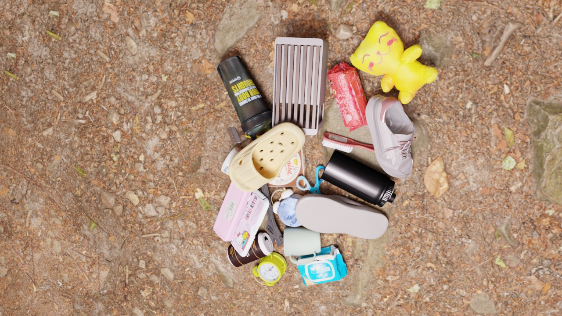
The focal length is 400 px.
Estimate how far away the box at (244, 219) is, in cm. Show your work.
Edges: (261, 192), (237, 253)
Actual size across the view ≈ 18.9 cm
Apparent size = √((261 - 237)² + (253 - 192)²) = 66 px
Distance from the camera = focal length × actual size / apparent size = 400 × 18.9 / 66 = 114.5 cm
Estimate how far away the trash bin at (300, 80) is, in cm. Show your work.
Edges: (311, 37), (306, 135)
Actual size across the view ≈ 24.7 cm
Apparent size = √((311 - 306)² + (135 - 37)²) = 98 px
Distance from the camera = focal length × actual size / apparent size = 400 × 24.7 / 98 = 100.8 cm
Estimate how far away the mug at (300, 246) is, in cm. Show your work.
Edges: (302, 227), (302, 264)
Actual size across the view ≈ 10.7 cm
Apparent size = 264 - 227 = 37 px
Distance from the camera = focal length × actual size / apparent size = 400 × 10.7 / 37 = 115.7 cm
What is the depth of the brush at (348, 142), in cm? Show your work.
Edges: (322, 137), (374, 151)
Actual size across the view ≈ 14.3 cm
Apparent size = √((374 - 322)² + (151 - 137)²) = 54 px
Distance from the camera = focal length × actual size / apparent size = 400 × 14.3 / 54 = 105.9 cm
